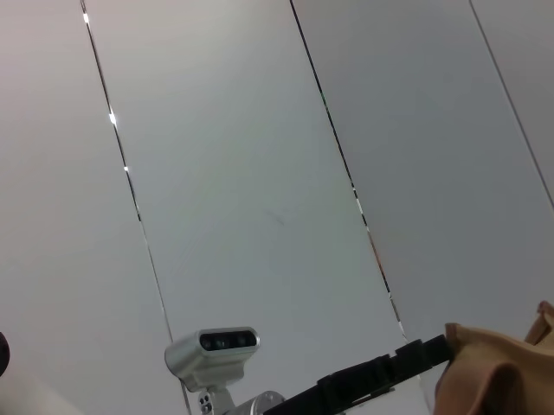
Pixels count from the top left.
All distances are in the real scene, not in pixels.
So how far is the spot at pixel (395,294) from the spot at pixel (527,183)? No need to be exact. Reply in plain English.
Answer: The direct distance between the spot at pixel (395,294) and the spot at pixel (527,183) works out to 14 inches.
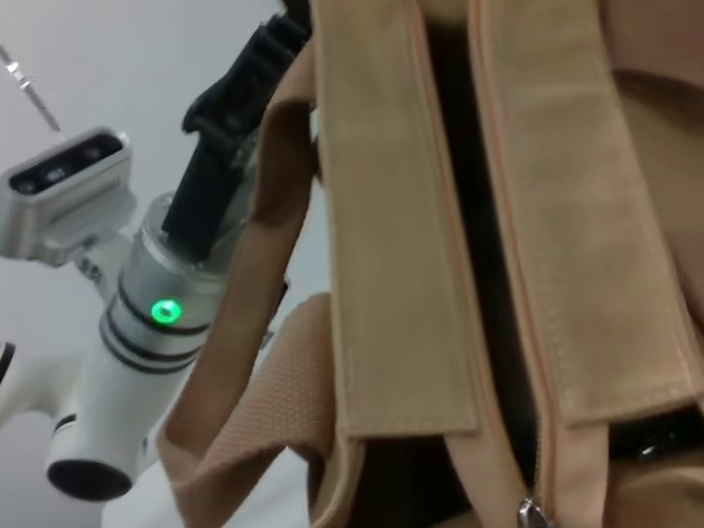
So how far is the spot at pixel (318,239) from the spot at pixel (60,43)? No need to be exact. Reply in plain English.
Answer: The direct distance between the spot at pixel (318,239) and the spot at pixel (60,43) works out to 13 inches.
